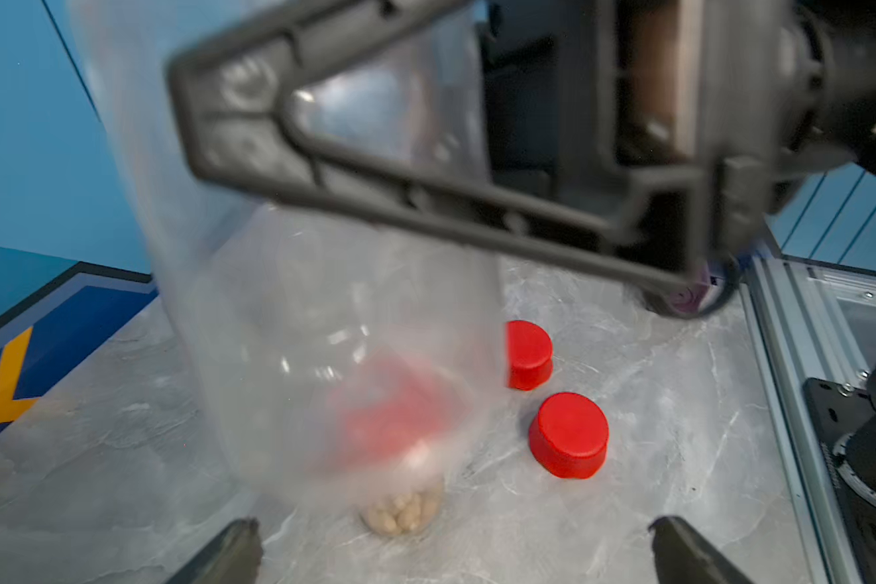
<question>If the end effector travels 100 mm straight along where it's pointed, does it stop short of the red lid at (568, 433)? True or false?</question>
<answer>true</answer>
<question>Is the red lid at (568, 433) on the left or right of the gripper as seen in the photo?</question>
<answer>Right, judging by the image.</answer>
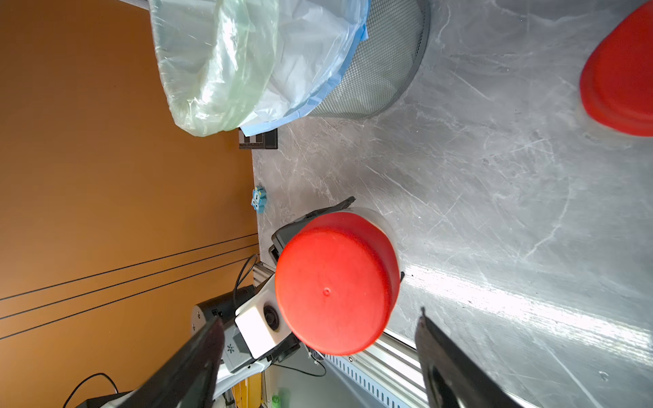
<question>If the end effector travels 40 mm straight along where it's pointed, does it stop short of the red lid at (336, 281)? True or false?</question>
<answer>false</answer>
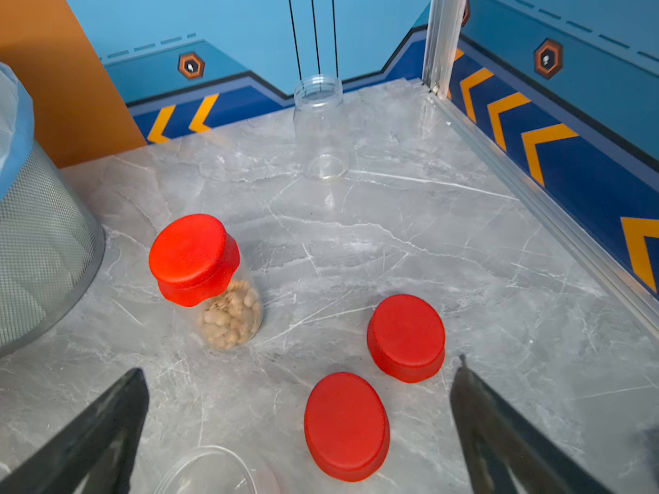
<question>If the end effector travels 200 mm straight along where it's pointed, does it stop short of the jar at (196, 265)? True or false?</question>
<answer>false</answer>
